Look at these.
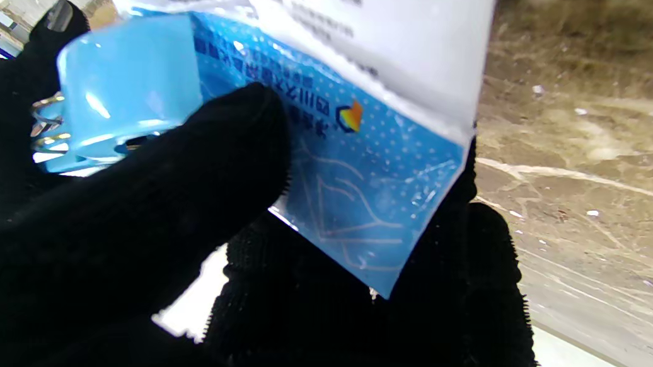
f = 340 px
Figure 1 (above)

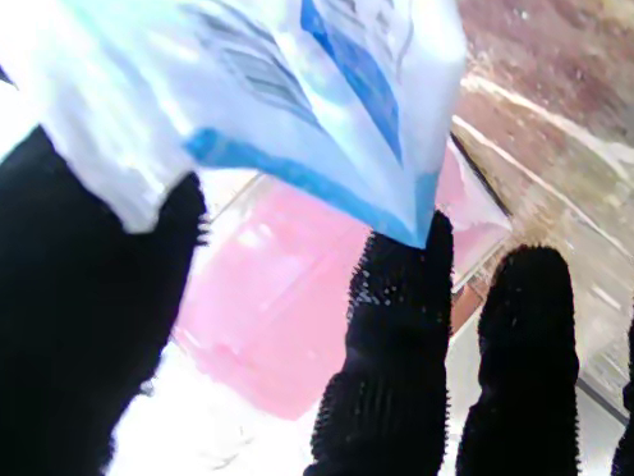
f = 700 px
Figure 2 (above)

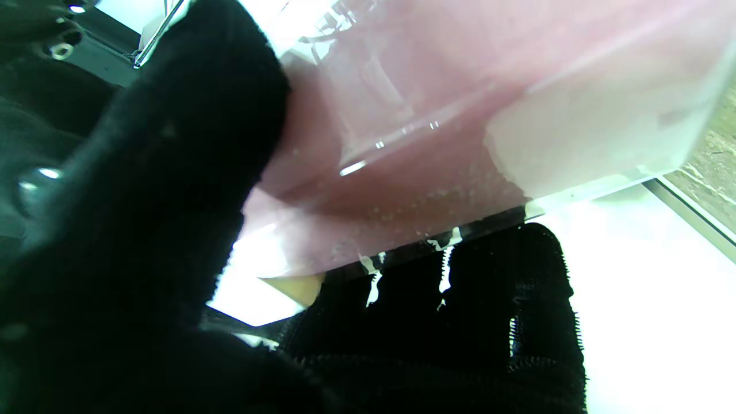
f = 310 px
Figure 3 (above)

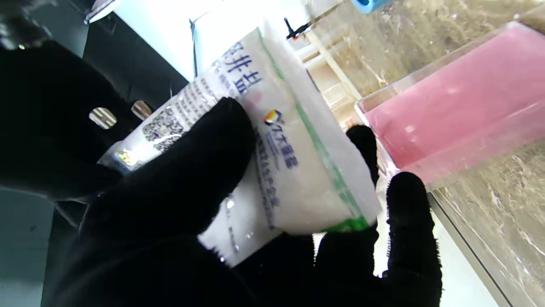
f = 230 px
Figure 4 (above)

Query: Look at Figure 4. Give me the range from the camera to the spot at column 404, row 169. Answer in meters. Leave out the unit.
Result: 0.125
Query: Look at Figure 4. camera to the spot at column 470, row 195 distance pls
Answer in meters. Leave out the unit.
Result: 0.300
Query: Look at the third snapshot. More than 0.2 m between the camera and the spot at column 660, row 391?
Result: yes
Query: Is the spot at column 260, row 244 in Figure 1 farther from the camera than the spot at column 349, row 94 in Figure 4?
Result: no
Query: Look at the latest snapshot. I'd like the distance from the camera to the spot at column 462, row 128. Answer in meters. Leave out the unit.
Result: 0.120
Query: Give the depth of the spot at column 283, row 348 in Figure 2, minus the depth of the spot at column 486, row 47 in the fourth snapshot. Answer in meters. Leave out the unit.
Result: 0.092
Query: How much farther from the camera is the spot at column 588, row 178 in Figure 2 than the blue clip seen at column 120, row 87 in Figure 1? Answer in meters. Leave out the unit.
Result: 0.042
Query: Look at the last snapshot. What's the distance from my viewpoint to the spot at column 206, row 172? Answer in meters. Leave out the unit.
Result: 0.066
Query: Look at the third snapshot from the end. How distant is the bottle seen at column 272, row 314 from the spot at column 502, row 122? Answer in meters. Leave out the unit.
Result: 0.099
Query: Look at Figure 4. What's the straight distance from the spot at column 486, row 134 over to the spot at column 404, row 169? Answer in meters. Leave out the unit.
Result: 0.044
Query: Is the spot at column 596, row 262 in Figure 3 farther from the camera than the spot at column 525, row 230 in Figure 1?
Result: yes
